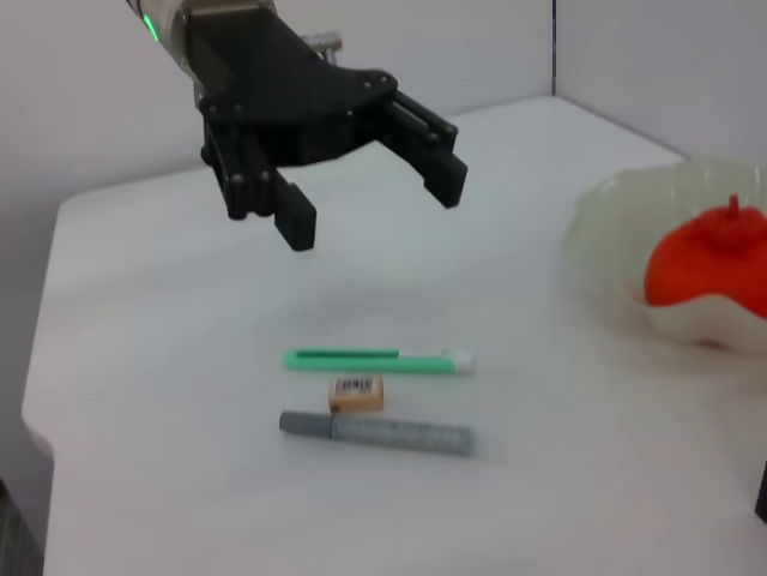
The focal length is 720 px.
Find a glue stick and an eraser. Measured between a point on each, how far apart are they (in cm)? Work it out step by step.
Glue stick: at (378, 433), depth ≈ 40.3 cm
Eraser: at (356, 389), depth ≈ 43.6 cm
Offset across the image ≈ 2.4 cm
Depth offset = 43.6 − 40.3 = 3.3 cm
Total distance = √(offset across the image² + depth offset²) = √(2.4² + 3.3²) = 4.1 cm
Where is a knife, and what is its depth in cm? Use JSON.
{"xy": [378, 358], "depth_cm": 47.2}
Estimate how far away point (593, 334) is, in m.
0.48
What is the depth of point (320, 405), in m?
0.45
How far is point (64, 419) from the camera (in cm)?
46.1
